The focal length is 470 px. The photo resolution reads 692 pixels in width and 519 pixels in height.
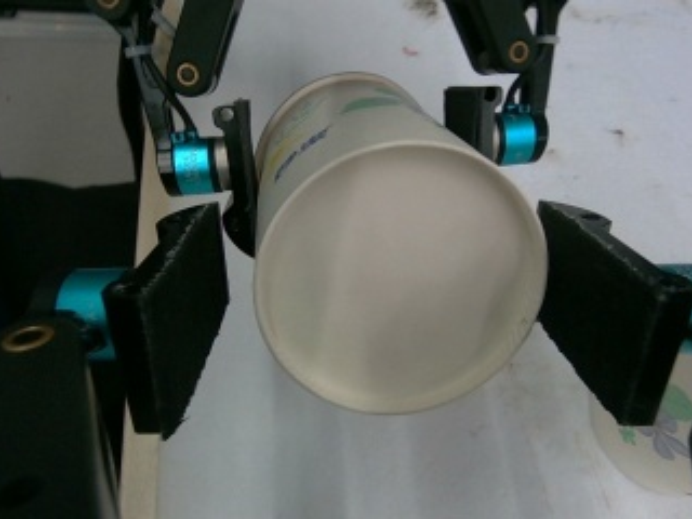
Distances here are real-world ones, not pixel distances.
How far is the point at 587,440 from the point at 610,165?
6.18 inches

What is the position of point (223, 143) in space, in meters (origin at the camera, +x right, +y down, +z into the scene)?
(-0.028, -0.027, 0.108)

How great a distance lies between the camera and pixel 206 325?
87 millimetres

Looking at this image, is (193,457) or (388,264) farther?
(193,457)

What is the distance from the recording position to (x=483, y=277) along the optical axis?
8.2cm

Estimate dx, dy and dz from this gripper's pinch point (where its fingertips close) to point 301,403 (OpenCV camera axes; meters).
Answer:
(-0.025, 0.050, 0.072)

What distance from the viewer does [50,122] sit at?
1.026 metres

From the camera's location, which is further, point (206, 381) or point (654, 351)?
point (206, 381)

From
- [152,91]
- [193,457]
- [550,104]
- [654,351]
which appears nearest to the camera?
[654,351]

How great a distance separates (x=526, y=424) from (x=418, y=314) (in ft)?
0.435

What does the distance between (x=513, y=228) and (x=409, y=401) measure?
1.52 inches

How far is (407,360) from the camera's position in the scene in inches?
3.47

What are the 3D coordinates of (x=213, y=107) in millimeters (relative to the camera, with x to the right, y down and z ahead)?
(-74, -85, 261)

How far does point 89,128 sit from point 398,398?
114.2cm

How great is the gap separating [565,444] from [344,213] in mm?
162

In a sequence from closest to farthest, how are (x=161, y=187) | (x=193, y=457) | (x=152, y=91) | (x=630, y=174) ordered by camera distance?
(x=152, y=91) < (x=193, y=457) < (x=161, y=187) < (x=630, y=174)

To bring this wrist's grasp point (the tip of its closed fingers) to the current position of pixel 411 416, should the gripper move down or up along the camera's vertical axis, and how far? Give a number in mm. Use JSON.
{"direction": "down", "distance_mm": 56}

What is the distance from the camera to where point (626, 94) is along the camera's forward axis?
0.983ft

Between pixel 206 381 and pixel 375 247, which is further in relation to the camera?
pixel 206 381

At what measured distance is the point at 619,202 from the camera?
0.253 m

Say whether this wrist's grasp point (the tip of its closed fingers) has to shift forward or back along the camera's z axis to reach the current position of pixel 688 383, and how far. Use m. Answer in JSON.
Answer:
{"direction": "forward", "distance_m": 0.023}

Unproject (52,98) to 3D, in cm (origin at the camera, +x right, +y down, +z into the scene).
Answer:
(-67.3, -37.0, 106.1)

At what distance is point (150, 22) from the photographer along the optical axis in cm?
11.1

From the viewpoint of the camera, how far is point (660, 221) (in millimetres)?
249

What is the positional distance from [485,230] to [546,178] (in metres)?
0.202

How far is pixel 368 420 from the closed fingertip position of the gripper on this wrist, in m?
0.091

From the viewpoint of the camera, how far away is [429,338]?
0.087 meters
